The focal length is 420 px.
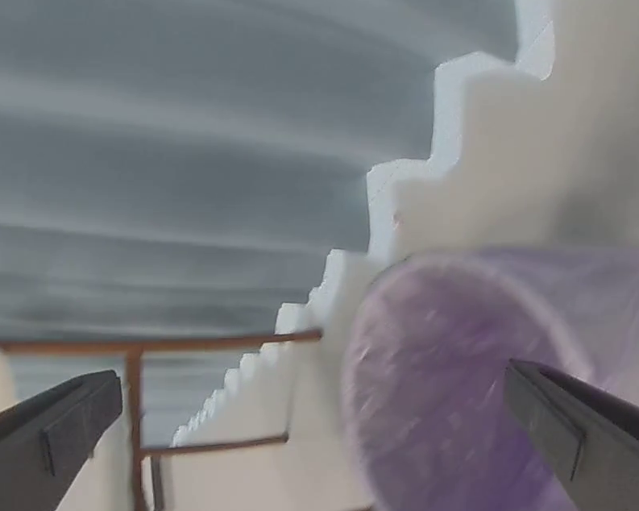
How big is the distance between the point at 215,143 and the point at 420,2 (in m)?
0.351

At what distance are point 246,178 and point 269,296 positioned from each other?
0.346 m

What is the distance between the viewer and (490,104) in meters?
0.495

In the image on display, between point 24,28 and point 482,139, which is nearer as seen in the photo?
point 24,28

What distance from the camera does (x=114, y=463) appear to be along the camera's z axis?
1.579 ft

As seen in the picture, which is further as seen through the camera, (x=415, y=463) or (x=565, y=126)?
(x=565, y=126)

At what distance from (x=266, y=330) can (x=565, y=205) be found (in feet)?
2.621

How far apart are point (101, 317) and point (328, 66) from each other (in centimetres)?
67.9

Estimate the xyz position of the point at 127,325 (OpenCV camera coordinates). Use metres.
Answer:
(-0.409, 0.158, 0.861)

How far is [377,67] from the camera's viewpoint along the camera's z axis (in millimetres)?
487

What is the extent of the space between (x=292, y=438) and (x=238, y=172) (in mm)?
727

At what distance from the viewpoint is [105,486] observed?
0.454 m

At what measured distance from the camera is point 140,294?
30.32 inches

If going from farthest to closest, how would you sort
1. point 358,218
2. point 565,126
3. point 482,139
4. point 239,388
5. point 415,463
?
point 239,388 → point 358,218 → point 482,139 → point 565,126 → point 415,463

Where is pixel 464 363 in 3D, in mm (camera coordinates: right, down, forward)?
(115, 89, 327)

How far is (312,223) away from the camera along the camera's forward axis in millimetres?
651

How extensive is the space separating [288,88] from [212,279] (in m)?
0.408

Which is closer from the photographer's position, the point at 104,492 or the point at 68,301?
the point at 104,492

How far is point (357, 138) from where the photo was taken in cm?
51.3

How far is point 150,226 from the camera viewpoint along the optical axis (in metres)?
0.551

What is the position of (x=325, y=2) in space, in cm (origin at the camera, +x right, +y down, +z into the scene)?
(0.7, -29.6, 43.5)

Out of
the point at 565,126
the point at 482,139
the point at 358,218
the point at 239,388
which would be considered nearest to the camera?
the point at 565,126

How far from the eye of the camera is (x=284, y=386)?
3.497 ft
